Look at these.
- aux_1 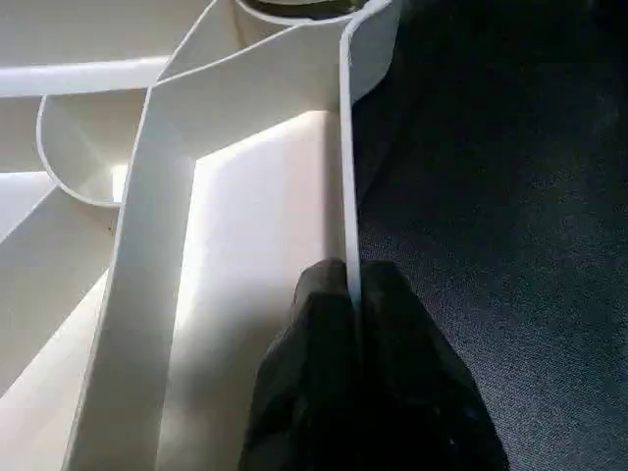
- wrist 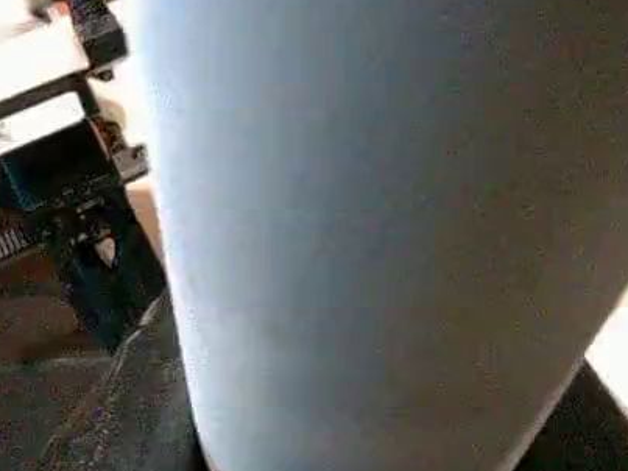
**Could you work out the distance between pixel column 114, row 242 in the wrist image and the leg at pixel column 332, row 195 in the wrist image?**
About 22.6 cm.

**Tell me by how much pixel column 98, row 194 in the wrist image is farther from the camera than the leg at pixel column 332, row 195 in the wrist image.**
About 19.8 cm.

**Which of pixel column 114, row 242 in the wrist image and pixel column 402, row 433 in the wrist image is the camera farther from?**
Pixel column 114, row 242 in the wrist image.

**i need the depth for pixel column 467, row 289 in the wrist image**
About 5.0 cm.

